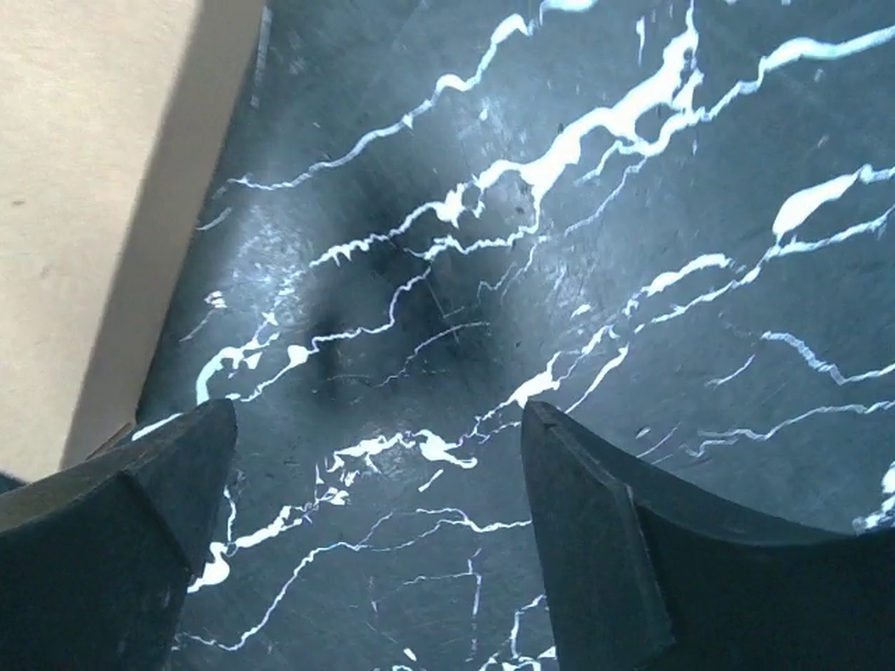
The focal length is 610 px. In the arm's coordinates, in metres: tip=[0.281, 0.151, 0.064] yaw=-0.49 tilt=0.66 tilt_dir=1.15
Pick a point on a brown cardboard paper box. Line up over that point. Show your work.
Brown cardboard paper box: pixel (18, 119)
Spot straight below the gripper: (387, 359)
Offset right in the image ~ -0.081 m
Offset up in the image ~ 0.070 m
Image right, in the arm's axes = (cos(yaw), sin(yaw)) = (cos(-0.49), sin(-0.49)) = (0.882, -0.471)
Image up, in the arm's axes = (-sin(yaw), cos(yaw)) = (0.471, 0.882)
Move = offset right * image right + offset up * image up = -0.081 * (0.882, -0.471) + 0.070 * (0.471, 0.882) = (-0.038, 0.100) m
Target = tip + move = (0.281, 0.151) + (-0.038, 0.100) = (0.243, 0.251) m
Distance to move = sqrt((-0.038)**2 + 0.100**2) = 0.107 m
Lined up before moving (within 0.02 m)? 0.107 >= 0.02, so no
